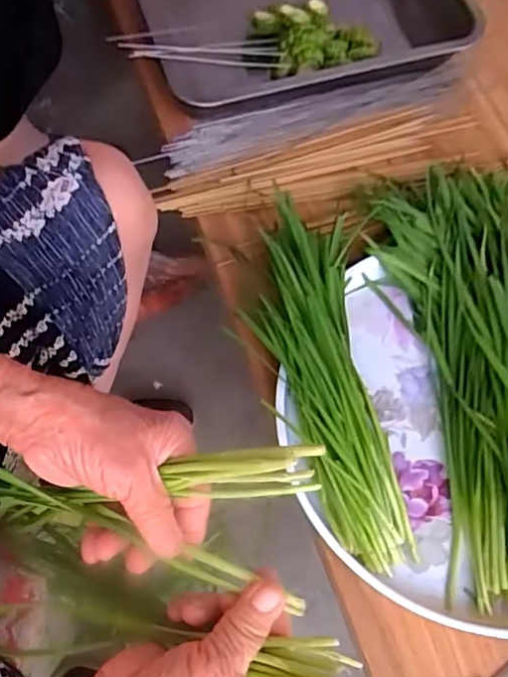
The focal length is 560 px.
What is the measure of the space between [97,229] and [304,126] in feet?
1.06

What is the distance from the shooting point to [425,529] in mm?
488

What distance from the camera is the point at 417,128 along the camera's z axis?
0.69m

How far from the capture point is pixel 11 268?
0.40m

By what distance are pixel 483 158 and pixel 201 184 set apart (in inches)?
11.08

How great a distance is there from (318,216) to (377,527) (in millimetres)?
318

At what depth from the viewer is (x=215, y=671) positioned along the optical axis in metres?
0.24

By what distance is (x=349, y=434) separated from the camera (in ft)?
1.58

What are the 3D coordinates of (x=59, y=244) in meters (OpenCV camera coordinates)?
(-0.142, -0.061, 0.400)

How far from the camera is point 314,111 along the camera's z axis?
687 millimetres

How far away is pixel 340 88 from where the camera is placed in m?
0.70

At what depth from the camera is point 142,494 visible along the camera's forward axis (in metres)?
0.27

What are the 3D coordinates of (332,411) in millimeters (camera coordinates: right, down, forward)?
(59, 70, 488)

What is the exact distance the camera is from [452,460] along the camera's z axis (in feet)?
1.71

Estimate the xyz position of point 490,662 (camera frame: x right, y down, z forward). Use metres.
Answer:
(0.184, 0.265, 0.446)

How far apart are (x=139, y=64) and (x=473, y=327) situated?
419mm

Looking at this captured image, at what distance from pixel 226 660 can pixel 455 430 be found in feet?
1.13
